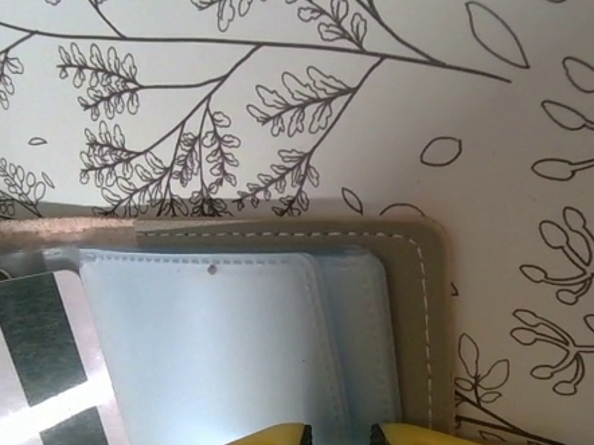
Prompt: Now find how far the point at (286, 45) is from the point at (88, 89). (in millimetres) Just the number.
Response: 42

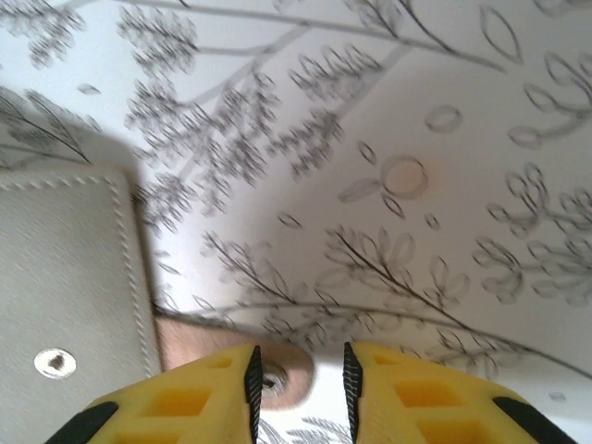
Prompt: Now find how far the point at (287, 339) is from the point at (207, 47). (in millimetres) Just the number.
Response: 74

